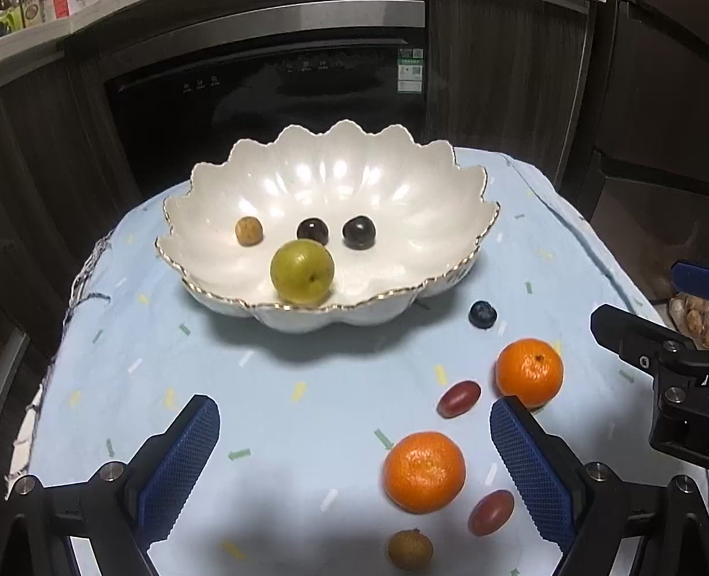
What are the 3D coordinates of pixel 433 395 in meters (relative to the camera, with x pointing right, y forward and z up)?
(0.052, 0.219, -0.070)

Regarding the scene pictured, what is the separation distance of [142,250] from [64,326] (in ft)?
0.40

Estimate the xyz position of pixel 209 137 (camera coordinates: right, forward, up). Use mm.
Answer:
(-270, 581, 284)

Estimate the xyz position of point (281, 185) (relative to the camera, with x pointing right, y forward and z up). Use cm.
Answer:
(-8.0, 37.4, 11.3)

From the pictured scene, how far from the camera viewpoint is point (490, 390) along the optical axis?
0.715 feet

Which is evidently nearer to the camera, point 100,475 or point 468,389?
point 100,475

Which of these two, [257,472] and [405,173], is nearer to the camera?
[257,472]

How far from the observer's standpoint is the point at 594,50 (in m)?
0.44

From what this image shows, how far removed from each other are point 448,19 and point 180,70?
1.508 ft

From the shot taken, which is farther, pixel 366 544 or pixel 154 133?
pixel 154 133

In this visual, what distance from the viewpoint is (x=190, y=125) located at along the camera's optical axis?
55.5 cm

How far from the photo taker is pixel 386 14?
44.0 centimetres

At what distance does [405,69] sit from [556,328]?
1.606 ft

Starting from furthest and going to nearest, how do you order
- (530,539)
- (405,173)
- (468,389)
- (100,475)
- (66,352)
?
(405,173) > (66,352) > (468,389) > (530,539) > (100,475)

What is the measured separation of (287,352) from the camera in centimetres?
24.9

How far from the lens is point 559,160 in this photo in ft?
2.08

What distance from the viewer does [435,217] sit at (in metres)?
0.33

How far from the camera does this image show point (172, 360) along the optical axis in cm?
24.4

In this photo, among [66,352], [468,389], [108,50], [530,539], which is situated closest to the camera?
[530,539]

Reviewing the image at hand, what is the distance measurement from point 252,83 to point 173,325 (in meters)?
0.46

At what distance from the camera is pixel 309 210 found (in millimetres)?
364

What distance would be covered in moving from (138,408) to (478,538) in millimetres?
241

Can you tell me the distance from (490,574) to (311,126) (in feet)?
2.15
